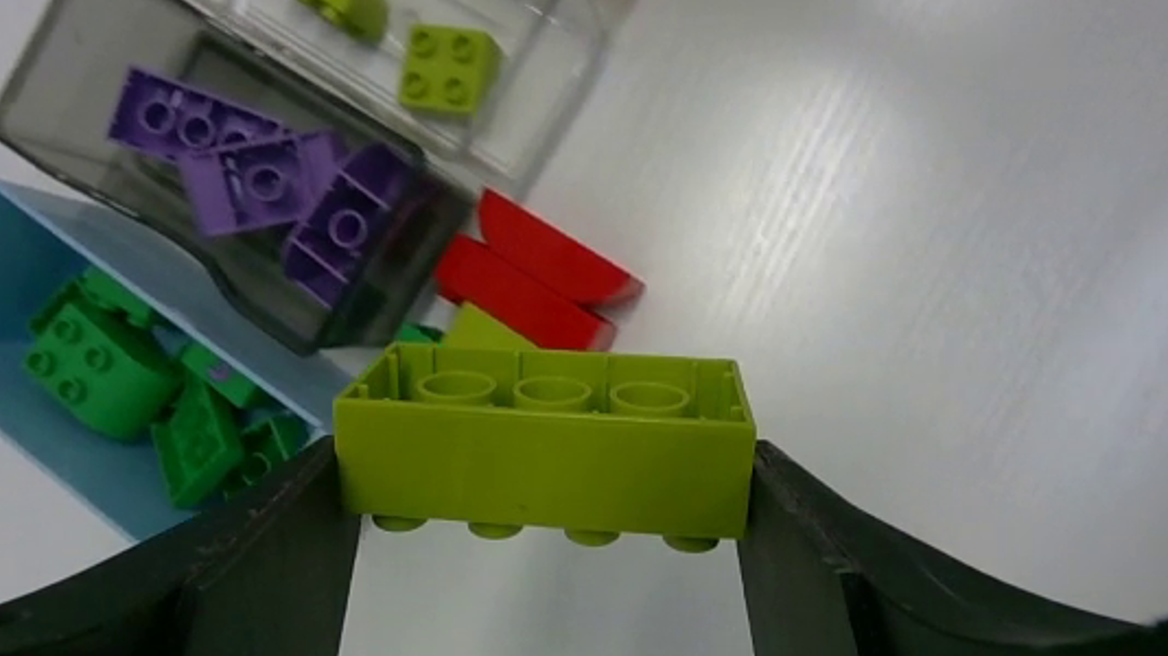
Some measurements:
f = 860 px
To pick up the green brick seen at (453, 64), how wide is it across? No need to be exact. -> around 3cm
Depth of the purple brick seen at (331, 243) from the viewer? No need to be exact. -> around 31cm
Please determine how far apart the purple brick seen at (331, 243) and the green brick seen at (453, 64) are. No need to be exact. -> around 8cm
